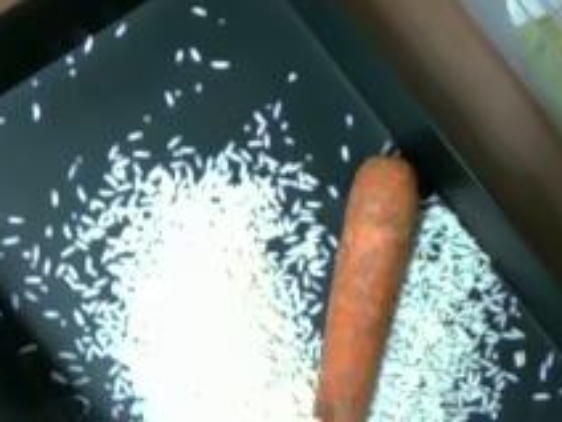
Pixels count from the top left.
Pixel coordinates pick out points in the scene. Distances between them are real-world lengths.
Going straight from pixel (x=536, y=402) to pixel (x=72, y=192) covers 207 mm.
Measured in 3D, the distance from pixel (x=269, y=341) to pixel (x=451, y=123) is 118 mm.
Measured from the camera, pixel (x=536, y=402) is 354 mm away.
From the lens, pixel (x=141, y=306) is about 366 mm away.
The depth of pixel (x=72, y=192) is 373 mm.
